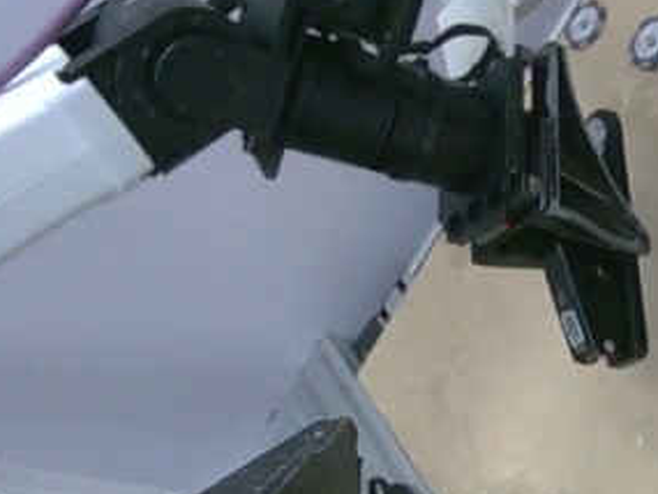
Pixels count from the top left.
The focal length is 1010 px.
the surface at [511, 485]/the surface at [386, 245] closer to camera:
the surface at [511, 485]
more distant: the surface at [557, 469] or the surface at [192, 86]:
the surface at [557, 469]
camera depth of the surface at [227, 3]:
488 millimeters
depth reading for the surface at [430, 483]:
723 millimeters
measured depth of the surface at [511, 372]:
685 millimeters
